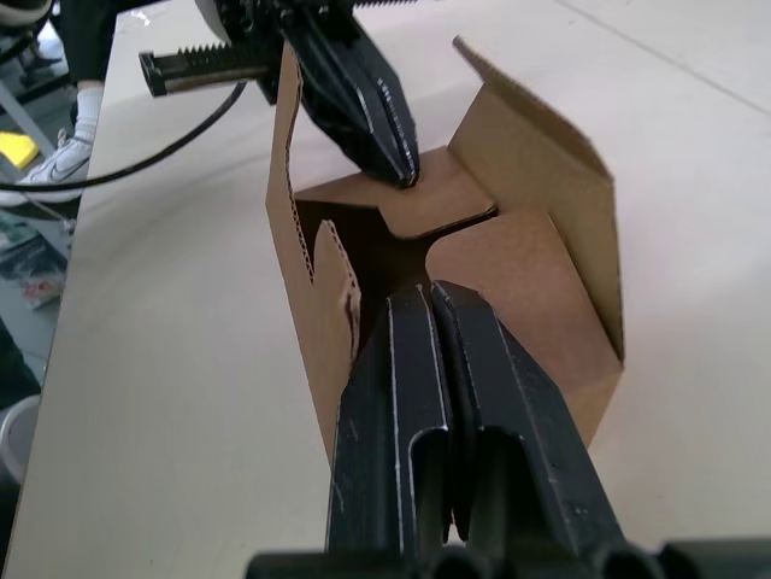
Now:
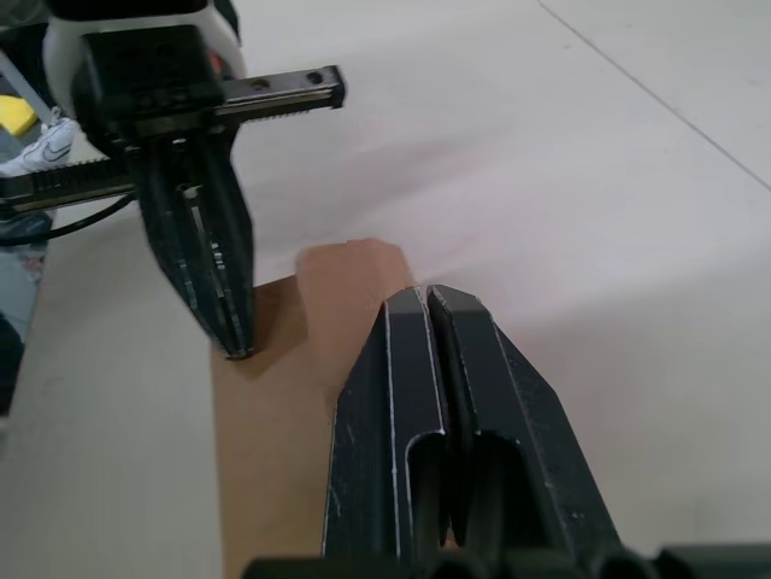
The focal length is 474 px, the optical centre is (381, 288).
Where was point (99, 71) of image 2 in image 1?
out of view
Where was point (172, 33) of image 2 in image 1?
out of view
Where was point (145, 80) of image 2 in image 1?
out of view
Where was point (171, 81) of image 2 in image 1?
out of view
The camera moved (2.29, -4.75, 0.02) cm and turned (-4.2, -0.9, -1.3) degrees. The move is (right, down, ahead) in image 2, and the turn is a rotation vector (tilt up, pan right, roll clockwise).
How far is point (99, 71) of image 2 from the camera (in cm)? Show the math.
In image 1: out of view, so can't triangulate
Depth by eye ≈ 13.1 cm
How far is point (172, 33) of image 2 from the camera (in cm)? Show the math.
In image 1: out of view, so can't triangulate
Depth by eye ≈ 14.1 cm
